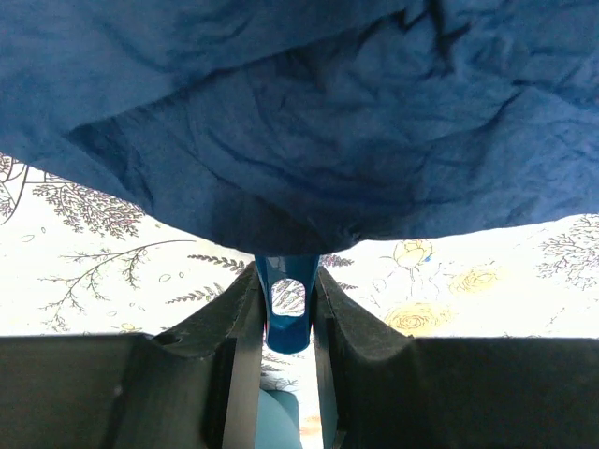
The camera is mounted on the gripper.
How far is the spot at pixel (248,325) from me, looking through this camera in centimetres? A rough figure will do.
10 cm.
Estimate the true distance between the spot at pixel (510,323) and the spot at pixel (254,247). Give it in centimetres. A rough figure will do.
16 cm.
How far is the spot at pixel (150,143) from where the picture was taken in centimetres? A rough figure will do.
9 cm.
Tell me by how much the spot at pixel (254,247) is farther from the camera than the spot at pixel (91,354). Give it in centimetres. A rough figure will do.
7 cm.
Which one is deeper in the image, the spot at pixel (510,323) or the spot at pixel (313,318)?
The spot at pixel (510,323).
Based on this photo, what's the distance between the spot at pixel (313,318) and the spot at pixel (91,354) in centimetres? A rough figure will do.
10 cm.
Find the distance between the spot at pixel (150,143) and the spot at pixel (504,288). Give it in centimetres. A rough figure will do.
16 cm.
